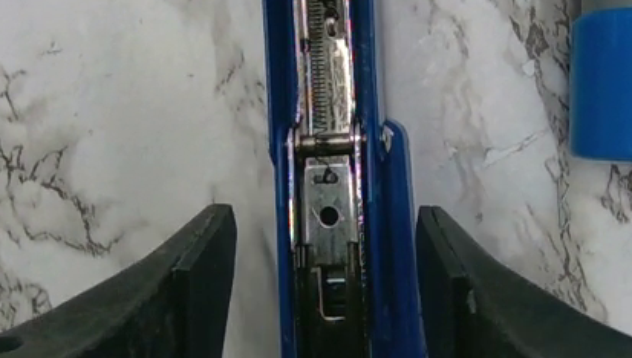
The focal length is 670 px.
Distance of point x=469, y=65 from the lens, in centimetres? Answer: Point x=469, y=65 sits about 16.0 cm away.
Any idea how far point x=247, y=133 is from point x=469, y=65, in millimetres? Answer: Estimated: 58 mm.
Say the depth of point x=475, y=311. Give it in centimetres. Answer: 9.2 cm, roughly.
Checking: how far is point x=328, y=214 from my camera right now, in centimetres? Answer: The camera is 14.0 cm from point x=328, y=214.
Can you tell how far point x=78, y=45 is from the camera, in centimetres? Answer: I'd say 18.0 cm.
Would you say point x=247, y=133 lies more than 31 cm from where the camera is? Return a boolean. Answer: False
